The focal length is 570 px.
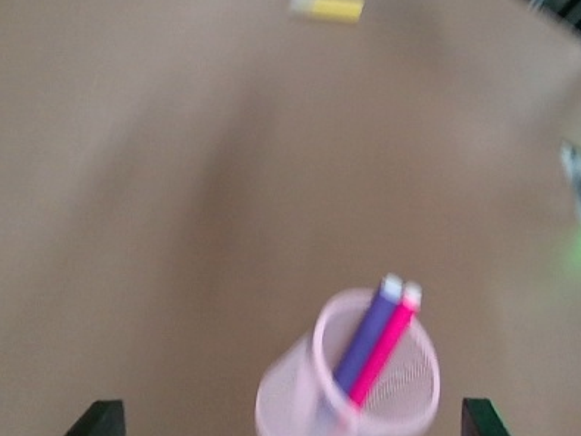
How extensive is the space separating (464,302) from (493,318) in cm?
3.8

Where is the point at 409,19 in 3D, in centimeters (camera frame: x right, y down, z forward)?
(20.5, -34.0, 95.4)

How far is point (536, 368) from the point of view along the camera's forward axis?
0.56 meters

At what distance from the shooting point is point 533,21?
4.271ft

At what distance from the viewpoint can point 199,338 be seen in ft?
1.38

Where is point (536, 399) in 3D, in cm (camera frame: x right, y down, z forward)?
(23.5, 17.4, 53.4)

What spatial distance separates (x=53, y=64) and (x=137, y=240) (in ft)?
0.63

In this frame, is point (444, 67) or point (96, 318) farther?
point (444, 67)

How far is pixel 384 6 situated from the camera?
0.94 metres

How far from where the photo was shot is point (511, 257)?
65.8cm

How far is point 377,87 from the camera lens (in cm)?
75.6

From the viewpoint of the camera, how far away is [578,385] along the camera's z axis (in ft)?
1.89

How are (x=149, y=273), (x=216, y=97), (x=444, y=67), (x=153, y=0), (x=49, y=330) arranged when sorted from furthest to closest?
(x=444, y=67)
(x=153, y=0)
(x=216, y=97)
(x=149, y=273)
(x=49, y=330)

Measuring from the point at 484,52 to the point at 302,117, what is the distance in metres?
0.56

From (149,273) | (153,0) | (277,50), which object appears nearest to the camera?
(149,273)

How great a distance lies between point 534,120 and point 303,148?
533mm

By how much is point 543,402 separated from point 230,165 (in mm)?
375

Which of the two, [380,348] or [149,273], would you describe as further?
[149,273]

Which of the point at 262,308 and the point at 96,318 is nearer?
the point at 96,318

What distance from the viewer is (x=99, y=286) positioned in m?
0.41

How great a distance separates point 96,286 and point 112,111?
0.18 m

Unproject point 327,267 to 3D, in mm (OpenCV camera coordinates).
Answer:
(34, 44, 516)

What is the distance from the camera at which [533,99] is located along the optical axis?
996mm
